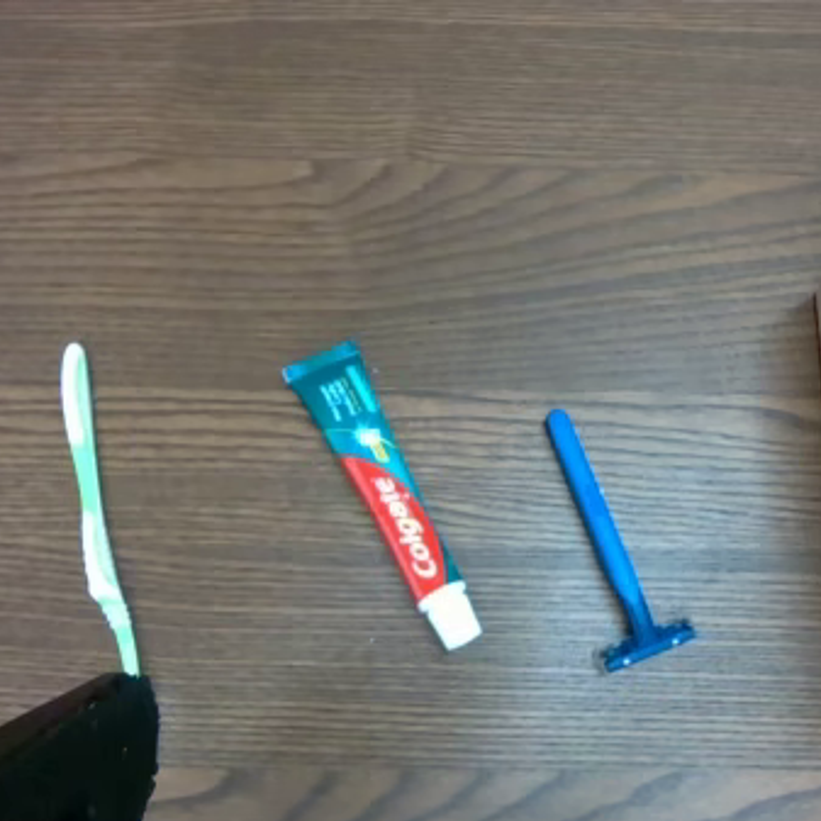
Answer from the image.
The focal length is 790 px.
Should the jaws be shifted right to match up with the blue razor? Reply YES or NO. -> YES.
What's the approach distance from the fingertips to the green toothbrush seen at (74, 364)? -> ~25.9 centimeters.
How far forward of the tool tip is the blue razor, along the tool axis? -> ~18.9 centimeters.
how much left or right till im lined up with the toothpaste tube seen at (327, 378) -> 8.9 centimeters to the left.
